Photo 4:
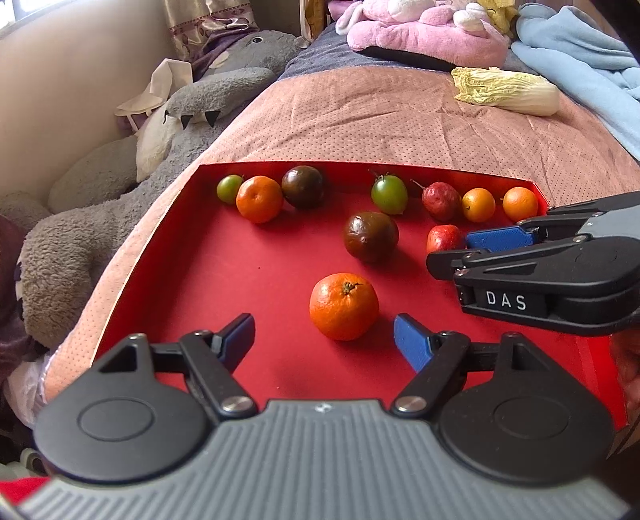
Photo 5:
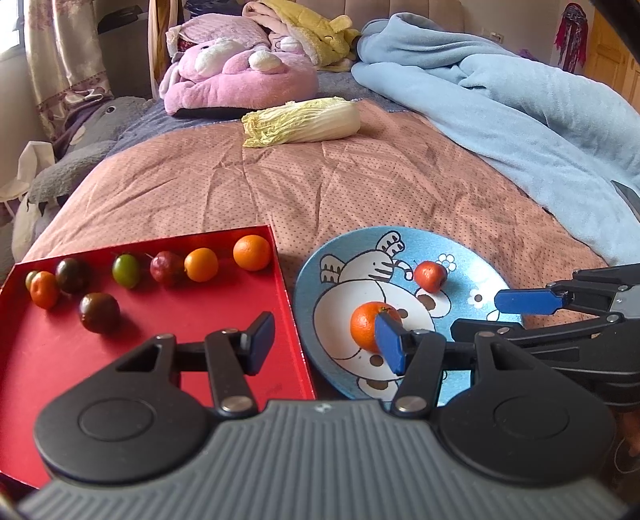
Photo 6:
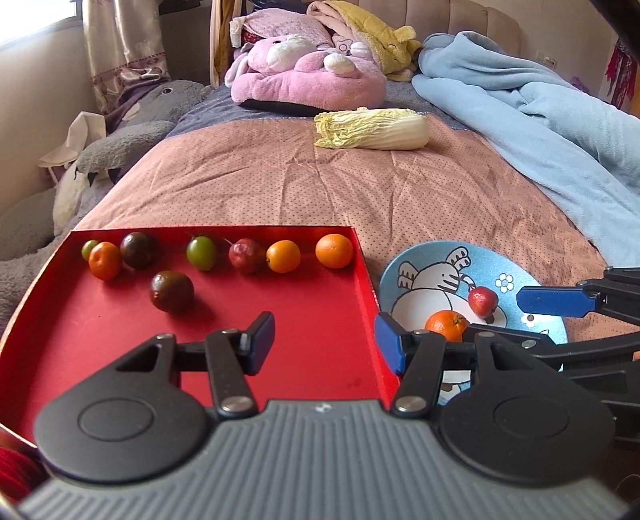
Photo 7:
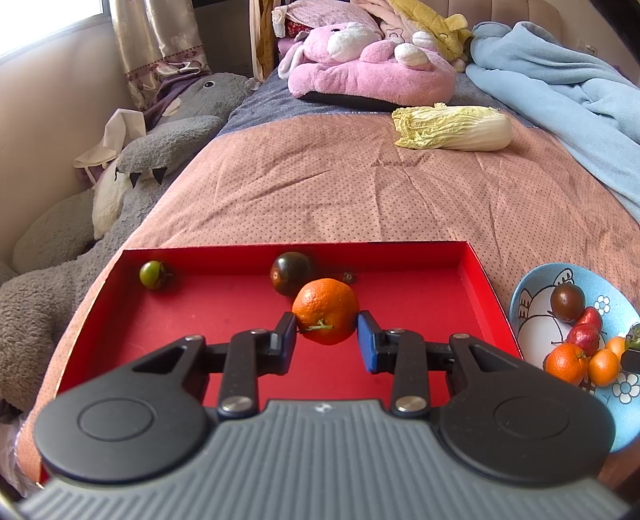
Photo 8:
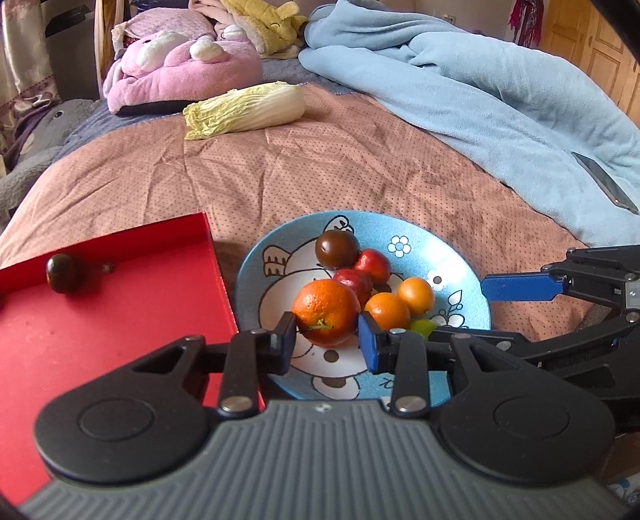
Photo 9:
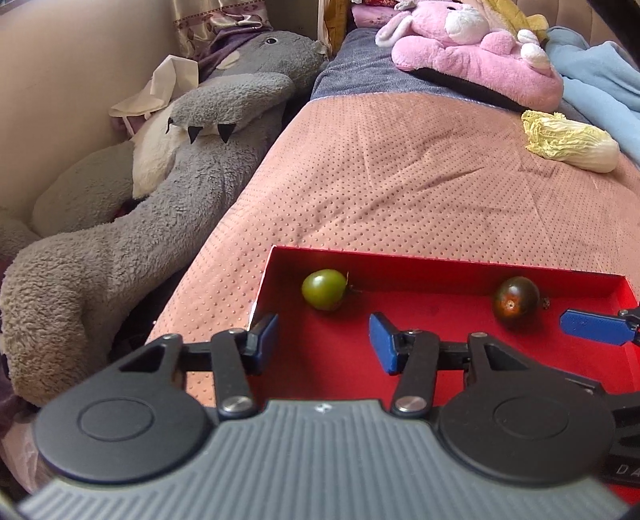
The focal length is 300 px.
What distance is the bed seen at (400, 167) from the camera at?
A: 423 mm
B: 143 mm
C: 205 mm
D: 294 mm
D: 294 mm
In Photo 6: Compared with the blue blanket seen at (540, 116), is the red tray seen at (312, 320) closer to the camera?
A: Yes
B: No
A: Yes
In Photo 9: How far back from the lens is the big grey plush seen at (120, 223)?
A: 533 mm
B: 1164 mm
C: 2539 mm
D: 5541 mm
A: 533 mm
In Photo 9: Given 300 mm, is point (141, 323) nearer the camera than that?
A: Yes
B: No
B: No
